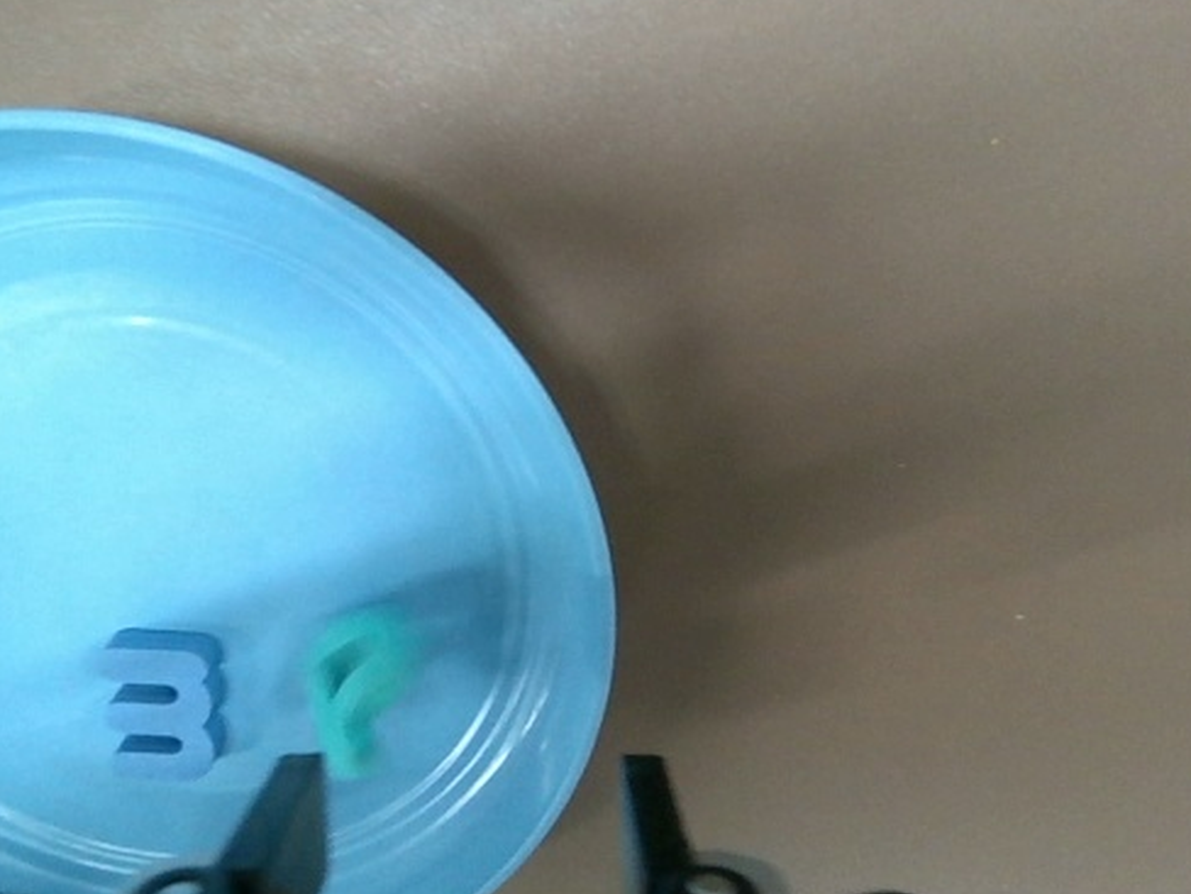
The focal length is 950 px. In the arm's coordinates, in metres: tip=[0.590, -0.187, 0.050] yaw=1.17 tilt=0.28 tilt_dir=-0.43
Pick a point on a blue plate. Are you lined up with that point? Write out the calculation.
Blue plate: pixel (91, 374)
Going straight down, the gripper lands at: (482, 660)
Gap right in the picture ≈ -0.075 m
Gap up in the picture ≈ 0.064 m
Picture right, in the arm's axes = (cos(yaw), sin(yaw)) = (cos(1.17), sin(1.17)) = (0.390, 0.921)
Picture up, in the arm's axes = (-sin(yaw), cos(yaw)) = (-0.921, 0.390)
Move = gap right × picture right + gap up × picture up = -0.075 × (0.390, 0.921) + 0.064 × (-0.921, 0.390) = (-0.088, -0.044) m
New position = tip + move = (0.590, -0.187) + (-0.088, -0.044) = (0.502, -0.231) m
Length of the move = √((-0.088)² + (-0.044)²) = 0.098 m
Lined up (within 0.02 m)? 0.098 ≥ 0.02, so no
